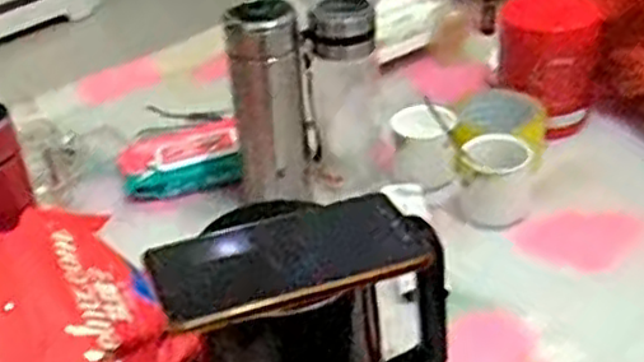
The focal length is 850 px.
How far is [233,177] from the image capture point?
894 mm

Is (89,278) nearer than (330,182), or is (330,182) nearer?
(89,278)

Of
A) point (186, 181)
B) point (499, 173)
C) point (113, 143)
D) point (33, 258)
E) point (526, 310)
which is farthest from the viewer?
point (113, 143)

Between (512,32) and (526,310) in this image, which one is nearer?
(526,310)

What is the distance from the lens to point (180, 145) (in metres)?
0.952

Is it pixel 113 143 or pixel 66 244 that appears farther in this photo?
pixel 113 143

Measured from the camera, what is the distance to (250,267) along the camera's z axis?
520mm

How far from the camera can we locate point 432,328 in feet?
1.948

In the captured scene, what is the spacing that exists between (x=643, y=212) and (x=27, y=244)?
1.985ft

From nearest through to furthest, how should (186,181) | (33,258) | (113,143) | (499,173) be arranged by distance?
(33,258)
(499,173)
(186,181)
(113,143)

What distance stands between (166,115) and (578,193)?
484mm

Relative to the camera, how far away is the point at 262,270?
52.0 cm

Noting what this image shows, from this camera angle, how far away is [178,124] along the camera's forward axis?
1.016 meters

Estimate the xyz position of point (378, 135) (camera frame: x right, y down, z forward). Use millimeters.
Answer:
(58, -46, 882)

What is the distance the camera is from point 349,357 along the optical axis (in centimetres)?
55.4

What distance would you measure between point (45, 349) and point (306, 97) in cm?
37.2

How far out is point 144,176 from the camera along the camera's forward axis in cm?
91.6

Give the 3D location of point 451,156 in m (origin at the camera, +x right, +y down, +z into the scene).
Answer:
(0.123, -0.024, 0.821)

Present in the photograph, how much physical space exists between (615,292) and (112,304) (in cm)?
43.2

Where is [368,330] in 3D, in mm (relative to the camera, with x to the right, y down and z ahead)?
(31, 98, 558)

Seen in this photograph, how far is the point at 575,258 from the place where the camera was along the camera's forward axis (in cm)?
80.7

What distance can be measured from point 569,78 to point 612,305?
10.70 inches

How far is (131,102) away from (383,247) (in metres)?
0.597
